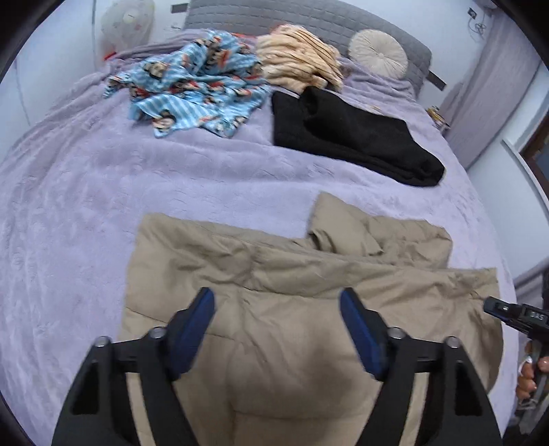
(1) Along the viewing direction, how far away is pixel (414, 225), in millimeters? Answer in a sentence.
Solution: The distance between the lens and pixel (414, 225) is 292 mm.
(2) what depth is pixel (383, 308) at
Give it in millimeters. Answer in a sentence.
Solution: The distance from the camera to pixel (383, 308) is 203 mm.
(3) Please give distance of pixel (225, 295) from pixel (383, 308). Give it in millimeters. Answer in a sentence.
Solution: A string stretched from pixel (225, 295) to pixel (383, 308) would measure 171 mm.
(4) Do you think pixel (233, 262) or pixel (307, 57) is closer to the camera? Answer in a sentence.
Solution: Comparing pixel (233, 262) and pixel (307, 57), the smaller distance from the camera belongs to pixel (233, 262).
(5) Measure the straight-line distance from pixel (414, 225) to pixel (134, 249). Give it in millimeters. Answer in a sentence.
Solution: The 3D distance between pixel (414, 225) and pixel (134, 249) comes to 403 mm.
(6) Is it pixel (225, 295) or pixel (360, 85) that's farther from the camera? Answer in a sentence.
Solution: Comparing pixel (225, 295) with pixel (360, 85), the object at greater depth is pixel (360, 85).
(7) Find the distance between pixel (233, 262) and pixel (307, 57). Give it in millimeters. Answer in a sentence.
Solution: Pixel (233, 262) and pixel (307, 57) are 740 mm apart.
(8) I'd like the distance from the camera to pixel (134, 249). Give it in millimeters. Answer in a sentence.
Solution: Relative to the camera, pixel (134, 249) sits at a depth of 212 mm.
